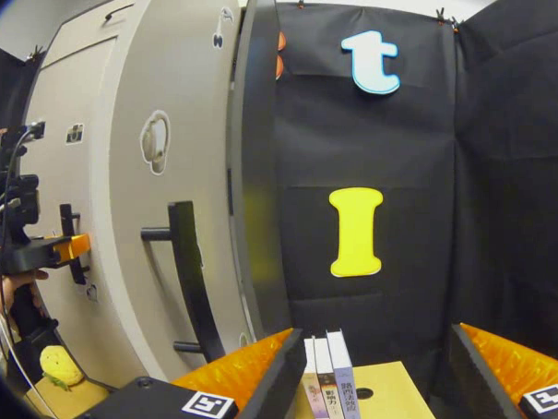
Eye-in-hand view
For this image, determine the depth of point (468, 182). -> I'd say 46.0 cm.
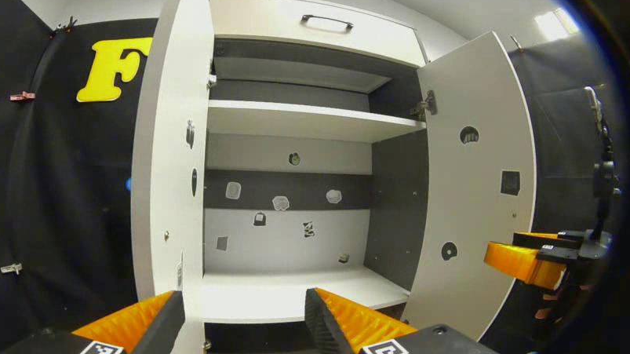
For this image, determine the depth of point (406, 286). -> I'd say 56.9 cm.
